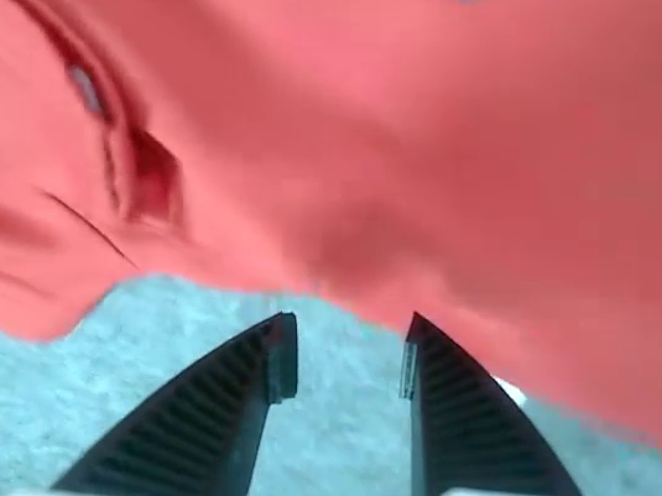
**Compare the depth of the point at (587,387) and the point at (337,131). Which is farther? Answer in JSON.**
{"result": "point at (587,387)"}

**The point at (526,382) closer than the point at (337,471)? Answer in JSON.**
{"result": true}

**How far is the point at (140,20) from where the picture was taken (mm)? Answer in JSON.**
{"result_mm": 119}

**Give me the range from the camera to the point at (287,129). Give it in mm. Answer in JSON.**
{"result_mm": 132}

